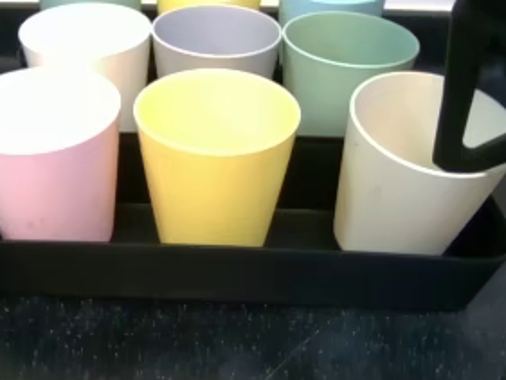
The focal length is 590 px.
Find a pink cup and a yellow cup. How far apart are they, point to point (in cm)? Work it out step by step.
Pink cup: at (35, 116), depth ≈ 28.1 cm
Yellow cup: at (215, 114), depth ≈ 30.1 cm
Difference across the image ≈ 8.8 cm
Depth difference = 30.1 - 28.1 = 2.0 cm
Distance = sqrt(difference across the image^2 + depth difference^2) = sqrt(8.8^2 + 2.0^2) = 9.0 cm
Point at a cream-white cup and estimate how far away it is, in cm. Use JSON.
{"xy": [407, 204], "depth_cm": 25.1}
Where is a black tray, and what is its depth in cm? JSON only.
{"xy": [296, 271], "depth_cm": 26.5}
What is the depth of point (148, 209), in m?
0.337
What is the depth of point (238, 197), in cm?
25.8
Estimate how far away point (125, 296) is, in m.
0.285
